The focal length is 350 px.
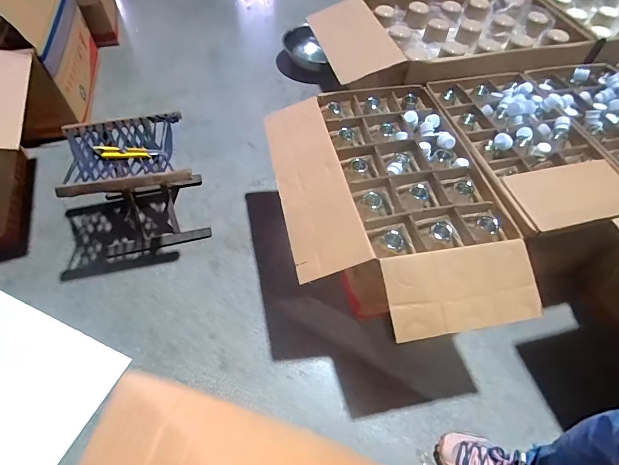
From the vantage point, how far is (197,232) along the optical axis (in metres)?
1.173

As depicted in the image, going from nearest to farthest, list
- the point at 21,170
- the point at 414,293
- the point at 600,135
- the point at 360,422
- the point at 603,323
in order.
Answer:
the point at 414,293, the point at 360,422, the point at 600,135, the point at 603,323, the point at 21,170

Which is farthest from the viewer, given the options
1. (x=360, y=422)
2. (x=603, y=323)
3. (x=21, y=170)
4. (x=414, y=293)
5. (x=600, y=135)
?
(x=21, y=170)

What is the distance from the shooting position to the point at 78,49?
150.9cm

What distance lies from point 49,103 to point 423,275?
1.440 m

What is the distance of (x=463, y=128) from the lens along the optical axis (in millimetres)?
1015

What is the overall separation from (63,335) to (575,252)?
1471 mm

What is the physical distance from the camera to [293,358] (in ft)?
3.167

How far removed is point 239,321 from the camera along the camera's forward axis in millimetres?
1022

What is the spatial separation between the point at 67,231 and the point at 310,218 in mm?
863

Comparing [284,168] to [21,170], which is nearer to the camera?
[284,168]

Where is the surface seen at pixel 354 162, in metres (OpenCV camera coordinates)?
(0.120, -0.188, 0.947)

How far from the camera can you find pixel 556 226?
81.0 cm

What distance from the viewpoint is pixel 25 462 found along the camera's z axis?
80.3 cm

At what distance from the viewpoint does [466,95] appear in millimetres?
1114

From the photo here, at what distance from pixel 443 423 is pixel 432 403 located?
0.051 m

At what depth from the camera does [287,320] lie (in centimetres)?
101.8

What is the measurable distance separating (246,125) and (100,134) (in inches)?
25.81

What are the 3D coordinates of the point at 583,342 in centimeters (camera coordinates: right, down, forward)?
(91.4, 36.6, 117.2)

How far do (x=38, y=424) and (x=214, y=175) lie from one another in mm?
883

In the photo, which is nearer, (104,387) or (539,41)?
(104,387)

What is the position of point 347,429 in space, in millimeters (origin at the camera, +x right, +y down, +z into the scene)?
(95, 486, 872)
